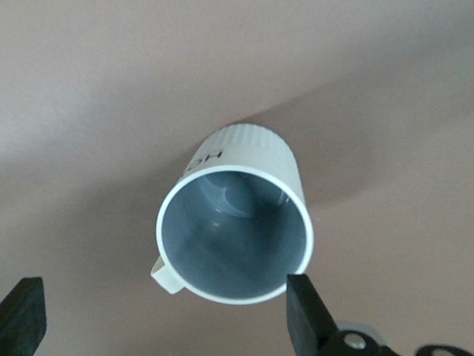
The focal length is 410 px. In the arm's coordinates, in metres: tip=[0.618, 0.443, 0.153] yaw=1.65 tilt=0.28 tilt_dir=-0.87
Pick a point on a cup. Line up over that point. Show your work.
Cup: at (233, 220)
Going straight down, the gripper lands at: (224, 156)
Error right in the image ~ 0.011 m
Error up in the image ~ -0.037 m
Image right, in the arm's axes = (cos(yaw), sin(yaw)) = (cos(1.65), sin(1.65)) = (-0.079, 0.997)
Image up, in the arm's axes = (-sin(yaw), cos(yaw)) = (-0.997, -0.079)
Move = error right * image right + error up * image up = 0.011 * (-0.079, 0.997) + (-0.037) * (-0.997, -0.079) = (0.036, 0.014) m
Target = tip + move = (0.618, 0.443) + (0.036, 0.014) = (0.654, 0.457) m
Distance to move = sqrt(0.036**2 + 0.014**2) = 0.039 m
Lined up before the move (within 0.02 m)? 0.039 >= 0.02, so no
